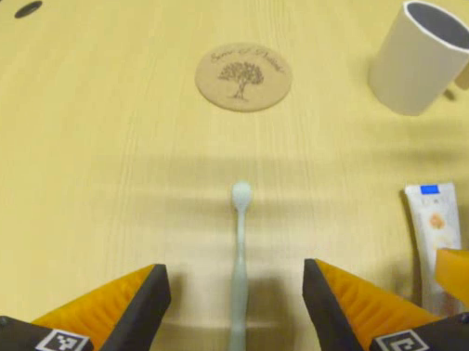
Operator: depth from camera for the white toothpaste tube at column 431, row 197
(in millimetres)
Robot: That's 197mm.
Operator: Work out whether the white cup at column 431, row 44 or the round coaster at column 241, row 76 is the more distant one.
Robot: That's the round coaster.
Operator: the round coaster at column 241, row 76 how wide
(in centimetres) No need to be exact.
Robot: About 9cm, judging by the image.
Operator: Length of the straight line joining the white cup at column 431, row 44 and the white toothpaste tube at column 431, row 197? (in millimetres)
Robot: About 144mm, straight-line.
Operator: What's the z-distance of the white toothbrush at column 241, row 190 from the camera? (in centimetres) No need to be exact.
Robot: Maybe 22cm.
